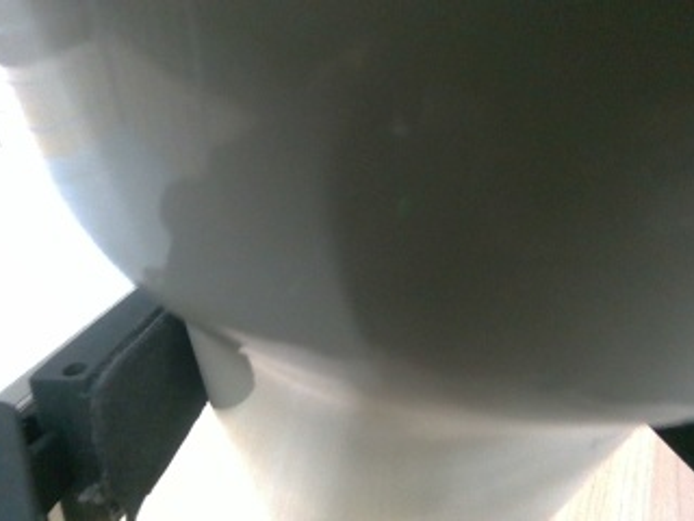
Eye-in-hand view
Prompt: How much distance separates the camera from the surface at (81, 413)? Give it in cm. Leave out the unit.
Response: 6.4

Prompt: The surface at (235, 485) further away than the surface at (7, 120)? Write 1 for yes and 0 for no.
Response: 0

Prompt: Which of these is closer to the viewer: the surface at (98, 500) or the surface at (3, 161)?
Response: surface at (98, 500)

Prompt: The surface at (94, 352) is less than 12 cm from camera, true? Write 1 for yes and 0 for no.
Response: 1

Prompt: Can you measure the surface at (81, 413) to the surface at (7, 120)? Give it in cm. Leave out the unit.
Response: 31.6

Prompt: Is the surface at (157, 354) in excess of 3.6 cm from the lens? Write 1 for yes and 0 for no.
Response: 1

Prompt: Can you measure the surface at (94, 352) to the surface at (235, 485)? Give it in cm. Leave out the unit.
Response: 11.5

